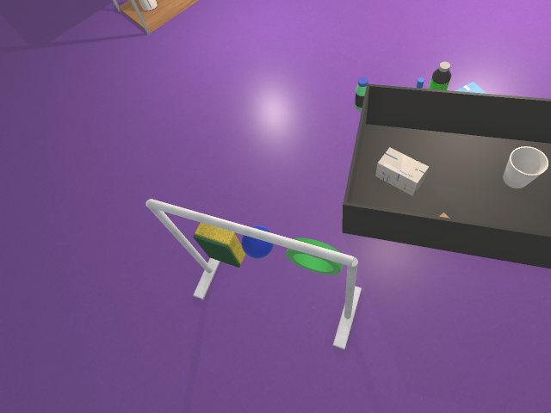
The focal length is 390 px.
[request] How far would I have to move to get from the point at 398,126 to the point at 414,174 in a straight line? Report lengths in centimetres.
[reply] 23.3 centimetres.
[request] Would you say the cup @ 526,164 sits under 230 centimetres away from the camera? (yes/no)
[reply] Yes.
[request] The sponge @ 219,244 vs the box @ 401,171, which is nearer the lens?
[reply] The sponge.
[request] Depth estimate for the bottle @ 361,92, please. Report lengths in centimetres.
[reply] 123.4 centimetres.
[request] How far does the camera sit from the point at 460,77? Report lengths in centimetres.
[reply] 131.0 centimetres.
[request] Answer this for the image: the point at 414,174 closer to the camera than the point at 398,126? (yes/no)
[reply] Yes.
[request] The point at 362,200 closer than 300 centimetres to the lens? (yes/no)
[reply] Yes.
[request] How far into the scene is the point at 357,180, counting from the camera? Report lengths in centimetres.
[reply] 117.9 centimetres.
